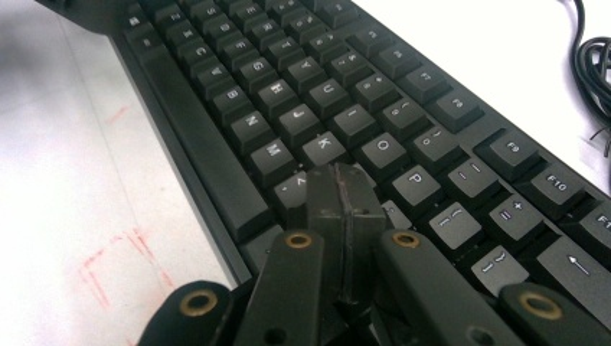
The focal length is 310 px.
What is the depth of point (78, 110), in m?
0.173
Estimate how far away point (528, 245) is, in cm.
10.6
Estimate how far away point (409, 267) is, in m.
0.060
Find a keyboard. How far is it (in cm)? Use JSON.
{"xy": [287, 90], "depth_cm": 14.4}
